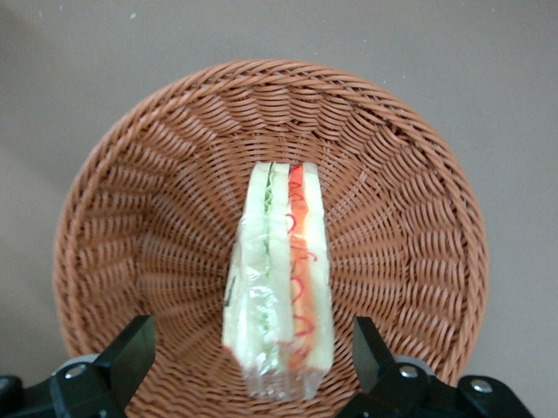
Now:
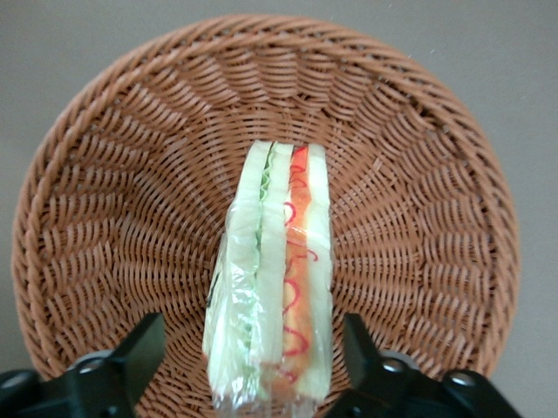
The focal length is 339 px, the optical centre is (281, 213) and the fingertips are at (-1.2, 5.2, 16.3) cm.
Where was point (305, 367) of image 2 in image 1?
[312, 345]
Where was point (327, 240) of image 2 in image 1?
[323, 243]
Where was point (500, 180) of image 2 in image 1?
[466, 185]
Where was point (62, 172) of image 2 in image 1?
[94, 199]
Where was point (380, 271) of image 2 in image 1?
[372, 269]
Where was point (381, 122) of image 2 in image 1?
[363, 140]
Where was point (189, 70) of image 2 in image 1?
[198, 107]
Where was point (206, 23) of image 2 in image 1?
[213, 69]
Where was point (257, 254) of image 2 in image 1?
[267, 258]
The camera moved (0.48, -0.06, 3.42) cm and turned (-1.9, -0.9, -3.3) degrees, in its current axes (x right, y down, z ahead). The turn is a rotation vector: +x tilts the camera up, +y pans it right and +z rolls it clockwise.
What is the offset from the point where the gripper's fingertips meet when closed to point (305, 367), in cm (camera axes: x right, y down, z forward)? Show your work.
Match in image 1: (312, 345)
Lens distortion: small
With the camera's turn undone = (312, 345) rotated by (1.9, 0.9, 3.3) degrees = (310, 334)
Parallax in y = 334 - 367 = -33 px
Pixels from centre = 334 - 213 = 121 px
Depth = (focal length × move down - pixels from centre × move ahead) / parallax = (339 × (-0.06) - 121 × 3.42) / (-33) = (-20.34 - 413.82) / (-33) = -434.16 / (-33) = 13.2 cm
Right of the camera = (x - centre x) × depth / focal length = (305 - 281) × 13.2 / 339 = 0.9 cm
Down from the camera = (y - centre y) × depth / focal length = (367 - 213) × 13.2 / 339 = 6.0 cm
Offset = (right, down, depth) - fingertips = (0.9, 6.0, 13.2) - (-1.2, 5.2, 16.3) = (2.1, 0.8, -3.1) cm
Between the fingers? maybe
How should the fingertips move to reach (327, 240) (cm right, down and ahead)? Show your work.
Match in image 1: (323, 243)
Lens distortion: small
With the camera's turn undone = (323, 243) rotated by (1.9, 0.9, 3.3) degrees = (327, 234)
Parallax in y = 234 - 240 = -6 px, too small to triangulate
Depth ≈ 16.8 cm
Right of the camera = (x - centre x) × depth / focal length = (327 - 281) × 16.8 / 339 = 2.3 cm
Down from the camera = (y - centre y) × depth / focal length = (240 - 213) × 16.8 / 339 = 1.3 cm
Offset = (right, down, depth) - fingertips = (2.3, 1.3, 16.8) - (-1.2, 5.2, 16.3) = (3.5, -3.9, 0.5) cm
Between the fingers? no
